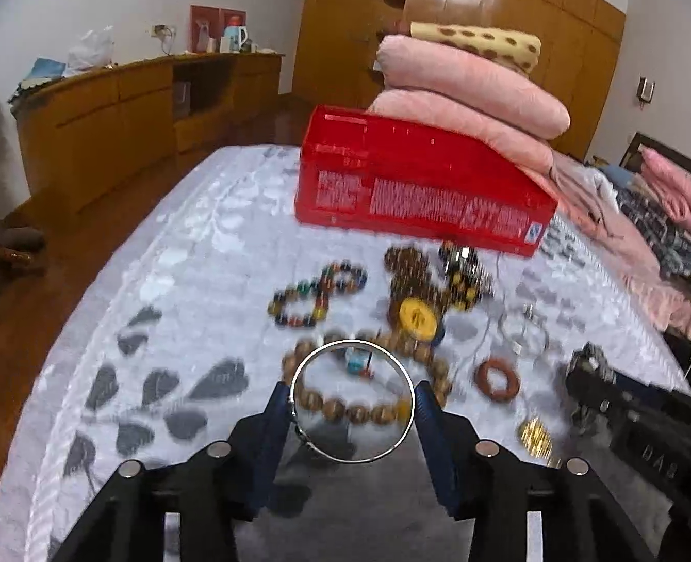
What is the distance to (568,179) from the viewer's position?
82.1cm

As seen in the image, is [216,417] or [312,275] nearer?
[216,417]

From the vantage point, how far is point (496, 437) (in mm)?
136

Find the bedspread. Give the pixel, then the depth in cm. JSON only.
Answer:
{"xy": [187, 244], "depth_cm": 22.0}

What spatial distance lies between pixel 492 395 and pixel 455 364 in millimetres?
29

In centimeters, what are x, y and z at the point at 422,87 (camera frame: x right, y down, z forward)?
(23.4, -61.5, 84.5)

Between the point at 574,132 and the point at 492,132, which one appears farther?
the point at 574,132

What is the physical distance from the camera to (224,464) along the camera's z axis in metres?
0.064

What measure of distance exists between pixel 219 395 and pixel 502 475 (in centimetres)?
12.5

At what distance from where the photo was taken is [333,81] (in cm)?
329.2

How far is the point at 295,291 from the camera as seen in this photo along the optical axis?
0.613 feet

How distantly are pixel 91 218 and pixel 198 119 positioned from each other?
920 millimetres

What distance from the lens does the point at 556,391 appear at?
0.538 ft

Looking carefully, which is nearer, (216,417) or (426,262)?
(216,417)

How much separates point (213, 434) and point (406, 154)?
434 mm

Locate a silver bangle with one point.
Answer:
(311, 358)

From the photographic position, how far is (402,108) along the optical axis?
88.0 centimetres

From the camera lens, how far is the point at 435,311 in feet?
0.639

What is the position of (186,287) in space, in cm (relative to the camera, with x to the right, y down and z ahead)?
(-10.2, 0.3, 18.5)
